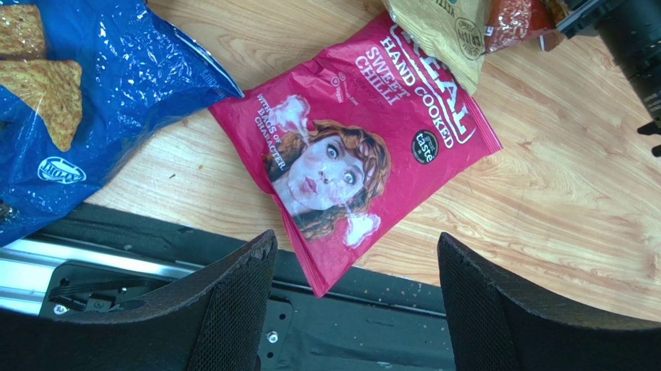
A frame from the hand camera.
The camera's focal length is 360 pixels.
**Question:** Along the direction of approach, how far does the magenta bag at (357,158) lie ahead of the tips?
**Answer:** 14.3 cm.

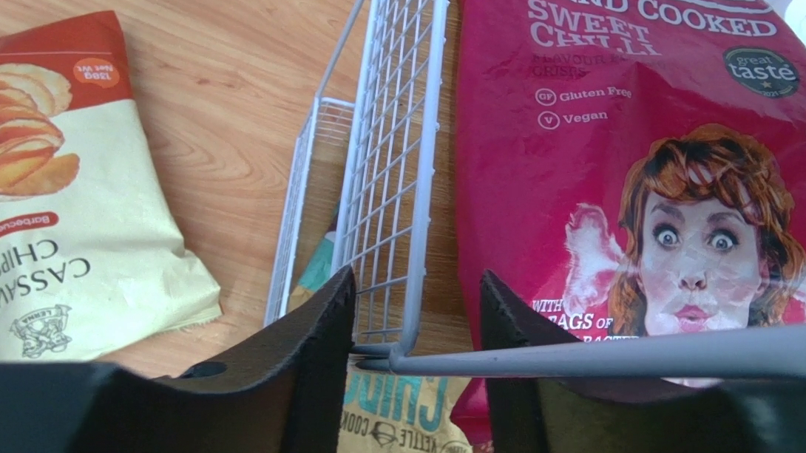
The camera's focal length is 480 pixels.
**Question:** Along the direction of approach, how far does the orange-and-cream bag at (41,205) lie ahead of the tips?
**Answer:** 10.4 cm.

